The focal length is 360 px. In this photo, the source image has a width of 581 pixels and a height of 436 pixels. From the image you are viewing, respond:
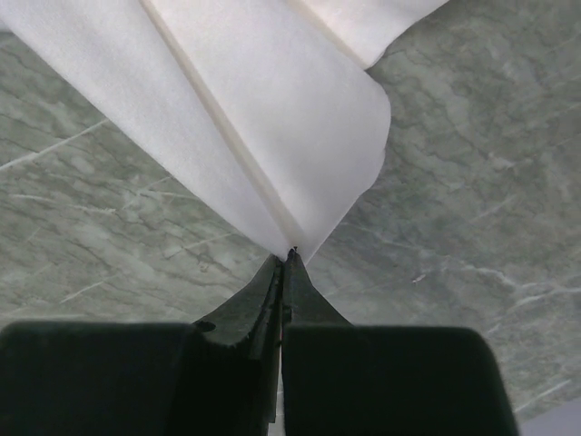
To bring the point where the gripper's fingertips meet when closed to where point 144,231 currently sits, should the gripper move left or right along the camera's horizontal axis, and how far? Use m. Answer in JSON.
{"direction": "left", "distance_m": 0.075}

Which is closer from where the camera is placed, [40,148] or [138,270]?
[40,148]

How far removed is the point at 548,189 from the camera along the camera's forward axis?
201mm

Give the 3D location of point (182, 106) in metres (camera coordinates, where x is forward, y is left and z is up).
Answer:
(0.152, 0.050, 0.047)

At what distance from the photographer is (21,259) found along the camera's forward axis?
18.7cm

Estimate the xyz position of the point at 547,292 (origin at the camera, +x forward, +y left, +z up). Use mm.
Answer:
(251, -178, -54)

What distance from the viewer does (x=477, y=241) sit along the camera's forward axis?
0.216 metres

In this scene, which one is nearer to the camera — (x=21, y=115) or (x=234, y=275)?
(x=21, y=115)

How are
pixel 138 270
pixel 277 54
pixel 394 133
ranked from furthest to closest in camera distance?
1. pixel 138 270
2. pixel 394 133
3. pixel 277 54

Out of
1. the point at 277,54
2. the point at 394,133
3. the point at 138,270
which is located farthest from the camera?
the point at 138,270

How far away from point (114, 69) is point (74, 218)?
0.079 metres

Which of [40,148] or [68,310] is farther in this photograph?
[68,310]

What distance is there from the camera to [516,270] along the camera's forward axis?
23.4cm

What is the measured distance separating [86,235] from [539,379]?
375 mm

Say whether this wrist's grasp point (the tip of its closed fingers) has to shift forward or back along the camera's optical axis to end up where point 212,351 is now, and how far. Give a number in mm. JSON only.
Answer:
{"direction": "back", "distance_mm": 108}

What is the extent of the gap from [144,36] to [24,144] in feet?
0.244

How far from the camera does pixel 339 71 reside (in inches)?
5.98

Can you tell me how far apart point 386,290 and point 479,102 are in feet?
0.402

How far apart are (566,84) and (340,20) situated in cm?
11.5

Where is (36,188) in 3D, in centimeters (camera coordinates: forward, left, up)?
(16.7, 12.3, 1.3)

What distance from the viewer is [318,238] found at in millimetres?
187

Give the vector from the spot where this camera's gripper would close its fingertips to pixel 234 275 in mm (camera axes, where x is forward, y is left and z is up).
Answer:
(60, 32, -16)

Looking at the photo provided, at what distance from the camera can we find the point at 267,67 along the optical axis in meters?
0.148

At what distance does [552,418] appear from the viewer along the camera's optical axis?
356 millimetres

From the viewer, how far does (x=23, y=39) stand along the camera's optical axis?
13.2 cm

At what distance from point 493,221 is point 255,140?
147 millimetres

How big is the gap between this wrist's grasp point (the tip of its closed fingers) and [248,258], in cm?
5.9
